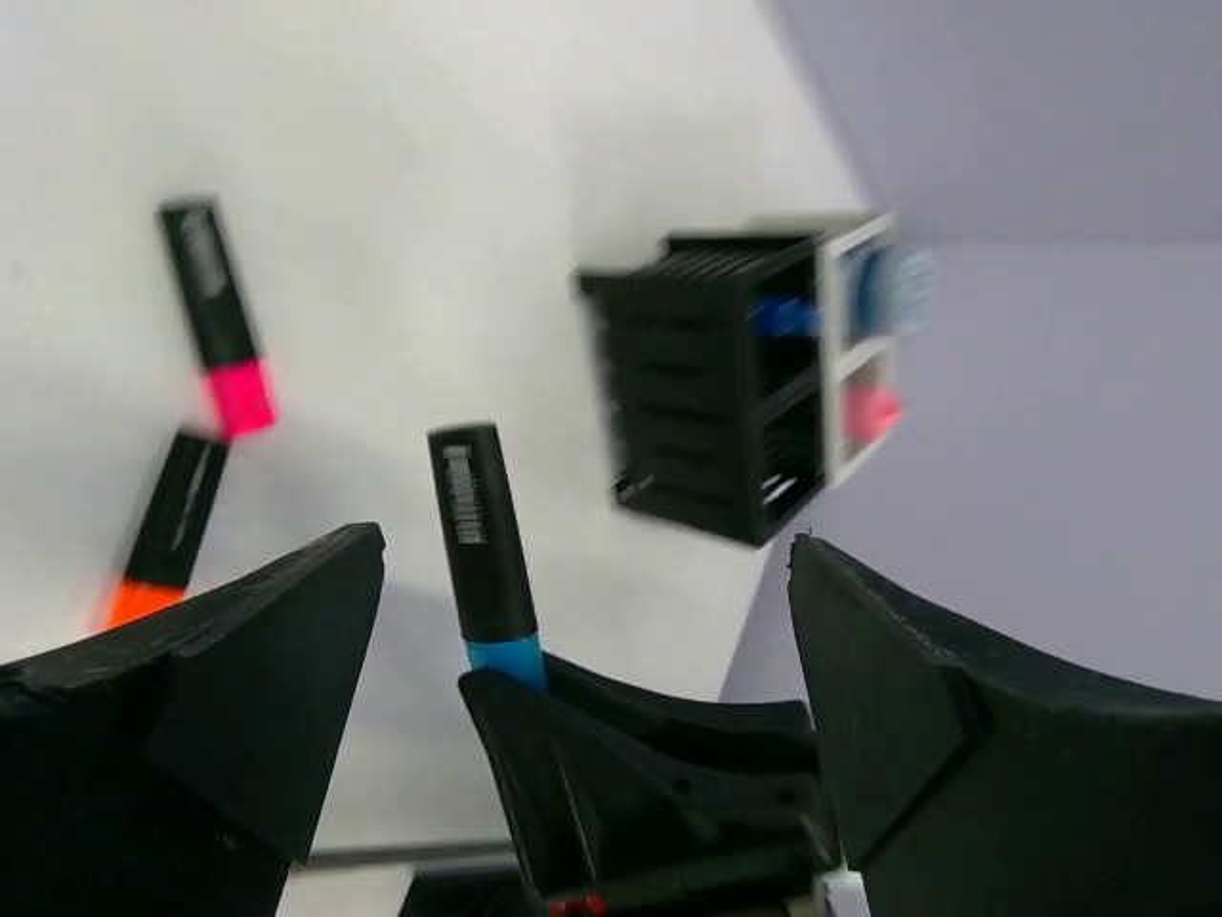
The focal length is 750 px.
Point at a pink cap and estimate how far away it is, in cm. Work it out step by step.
Position in the image: (239, 386)
Edges: (232, 366), (251, 432)
Apparent size = sqrt((251 - 232)^2 + (432 - 366)^2) = 69 px
Physical size ≈ 3.2 cm
Depth = focal length * physical size / apparent size = 750 * 3.2 / 69 = 34.8 cm
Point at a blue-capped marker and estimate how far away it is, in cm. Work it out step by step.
Position in the image: (499, 625)
Edges: (460, 426), (508, 674)
Apparent size = sqrt((508 - 460)^2 + (674 - 426)^2) = 253 px
Physical size ≈ 8.6 cm
Depth = focal length * physical size / apparent size = 750 * 8.6 / 253 = 25.5 cm
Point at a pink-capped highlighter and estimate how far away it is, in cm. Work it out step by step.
Position in the image: (226, 344)
Edges: (184, 202), (252, 433)
Apparent size = sqrt((252 - 184)^2 + (433 - 202)^2) = 241 px
Physical size ≈ 10.3 cm
Depth = focal length * physical size / apparent size = 750 * 10.3 / 241 = 32.1 cm
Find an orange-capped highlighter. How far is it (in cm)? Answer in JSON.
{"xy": [155, 583], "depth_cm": 33.0}
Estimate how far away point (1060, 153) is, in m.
0.66
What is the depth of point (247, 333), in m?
0.34
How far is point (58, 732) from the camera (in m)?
0.07
